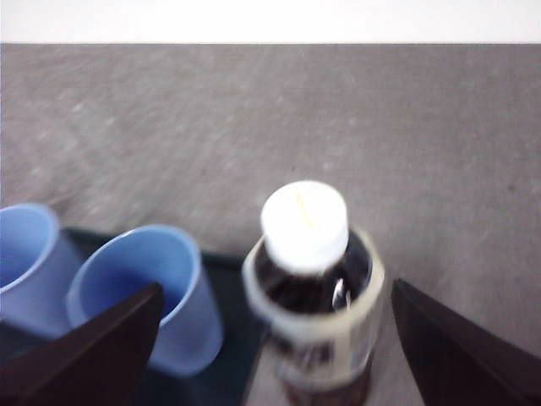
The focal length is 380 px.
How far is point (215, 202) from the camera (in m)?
0.424
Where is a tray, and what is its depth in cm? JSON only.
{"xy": [221, 385], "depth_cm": 29.3}
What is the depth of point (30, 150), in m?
0.532
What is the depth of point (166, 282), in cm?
30.4
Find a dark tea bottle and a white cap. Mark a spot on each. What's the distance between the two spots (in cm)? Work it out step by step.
Dark tea bottle: at (314, 274), depth: about 13.9 cm
White cap: at (305, 215), depth: about 13.4 cm
Difference in the image plane: about 2.2 cm
Depth difference = 13.9 - 13.4 = 0.5 cm
Straight-line distance = sqrt(difference in the image plane^2 + depth difference^2) = sqrt(2.2^2 + 0.5^2) = 2.3 cm
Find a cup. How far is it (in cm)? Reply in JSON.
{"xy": [40, 261], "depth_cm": 26.5}
